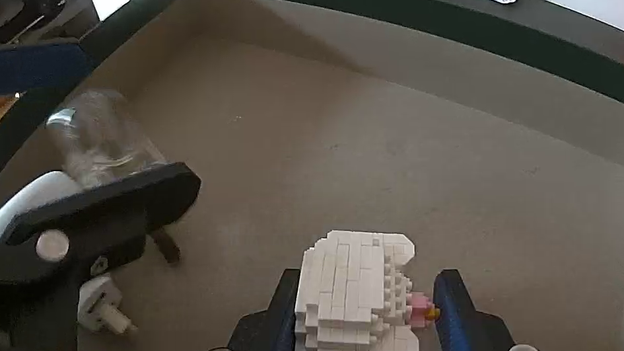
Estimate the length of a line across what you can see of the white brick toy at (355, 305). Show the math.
Actual span ≈ 2.9 cm
Edge pixels: (295, 308), (409, 304)
Span in the image = √((409 - 295)² + (308 - 304)²) = 114 px
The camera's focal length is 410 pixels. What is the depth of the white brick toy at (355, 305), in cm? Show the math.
Depth = focal length × actual span / span in the image = 410 × 2.9 / 114 = 10.4 cm
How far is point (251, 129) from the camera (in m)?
0.192
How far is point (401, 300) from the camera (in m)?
0.099
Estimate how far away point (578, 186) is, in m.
0.177
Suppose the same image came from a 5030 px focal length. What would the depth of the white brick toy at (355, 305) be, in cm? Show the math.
Depth = focal length × actual span / span in the image = 5030 × 2.9 / 114 = 128.0 cm
